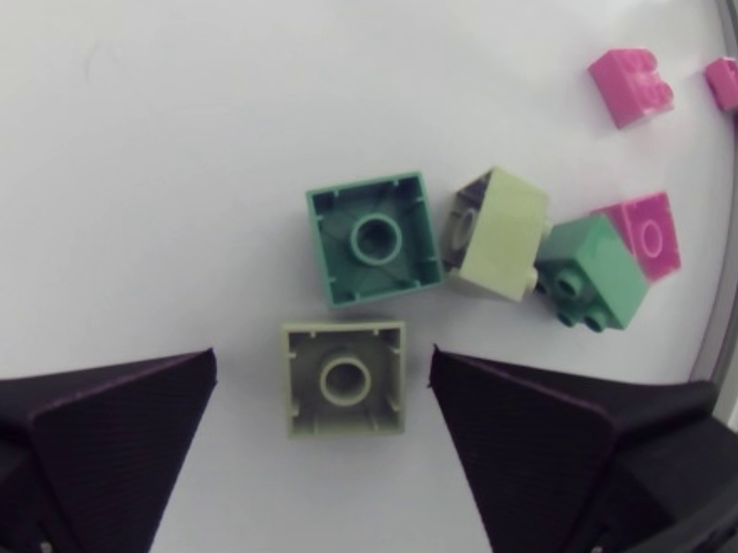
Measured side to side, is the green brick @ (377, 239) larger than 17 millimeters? Yes
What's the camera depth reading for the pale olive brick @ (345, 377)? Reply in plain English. 101 millimeters, roughly.
